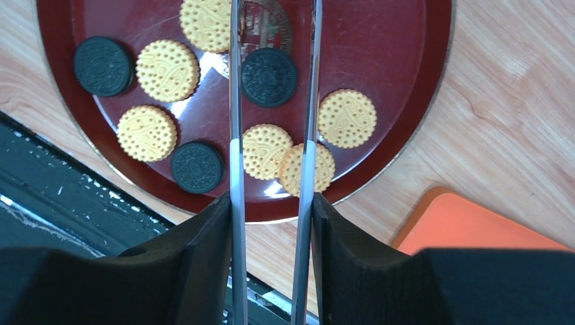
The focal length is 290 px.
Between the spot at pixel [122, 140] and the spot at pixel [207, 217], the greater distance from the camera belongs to the spot at pixel [122, 140].
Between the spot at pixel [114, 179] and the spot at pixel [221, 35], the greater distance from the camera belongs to the spot at pixel [114, 179].
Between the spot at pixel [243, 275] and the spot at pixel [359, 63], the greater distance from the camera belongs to the spot at pixel [359, 63].
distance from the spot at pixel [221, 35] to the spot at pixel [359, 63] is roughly 11.1 centimeters
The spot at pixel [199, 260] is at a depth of 7.7 centimeters.
